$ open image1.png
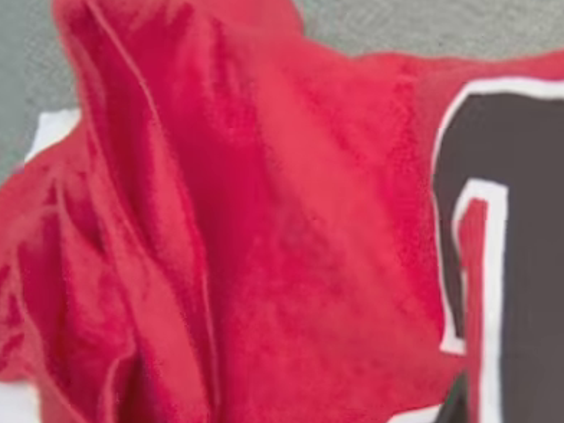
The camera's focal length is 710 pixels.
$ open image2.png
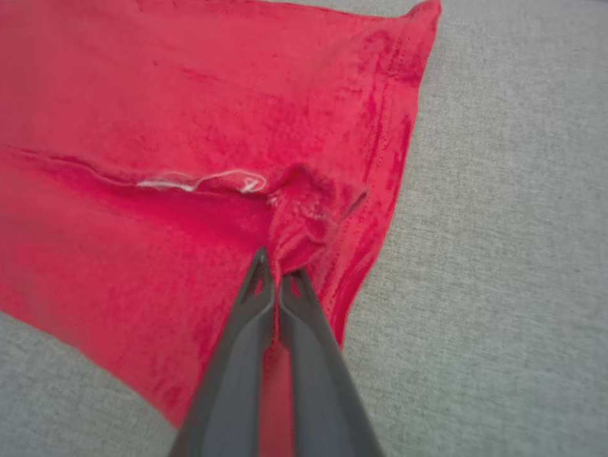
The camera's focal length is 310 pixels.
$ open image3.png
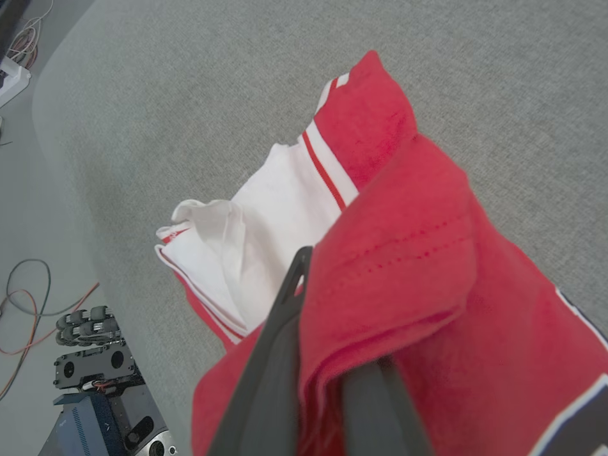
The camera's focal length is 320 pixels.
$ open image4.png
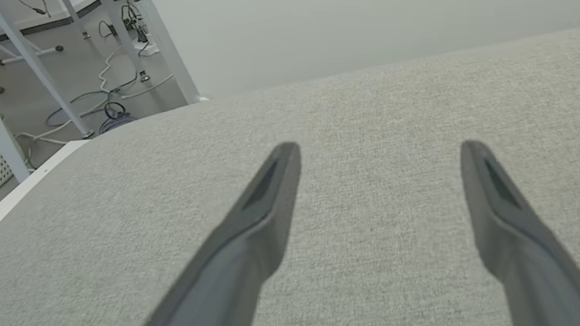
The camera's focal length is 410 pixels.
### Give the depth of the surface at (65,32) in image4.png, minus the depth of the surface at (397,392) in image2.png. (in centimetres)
243.4 cm

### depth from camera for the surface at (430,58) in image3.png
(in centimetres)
About 18.3 cm

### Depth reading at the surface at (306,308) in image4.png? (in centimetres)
About 20.6 cm

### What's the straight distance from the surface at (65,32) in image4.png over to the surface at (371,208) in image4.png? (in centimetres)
About 279.5 cm

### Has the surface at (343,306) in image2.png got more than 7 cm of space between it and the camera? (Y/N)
Y

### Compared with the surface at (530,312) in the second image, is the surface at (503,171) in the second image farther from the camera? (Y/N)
Y

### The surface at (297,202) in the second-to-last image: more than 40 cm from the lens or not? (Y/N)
N

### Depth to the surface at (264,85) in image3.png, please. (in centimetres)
About 22.7 cm

